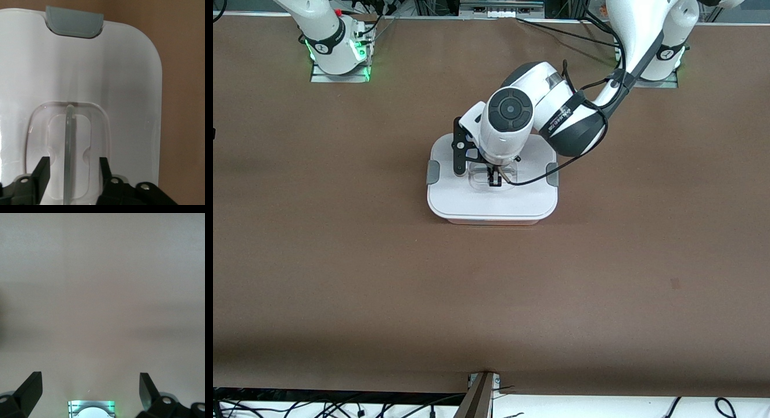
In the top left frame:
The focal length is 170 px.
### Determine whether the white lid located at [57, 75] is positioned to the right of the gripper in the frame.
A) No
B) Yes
A) No

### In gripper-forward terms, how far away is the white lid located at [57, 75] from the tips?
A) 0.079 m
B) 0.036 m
B) 0.036 m

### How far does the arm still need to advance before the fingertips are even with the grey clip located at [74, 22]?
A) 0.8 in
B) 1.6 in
B) 1.6 in

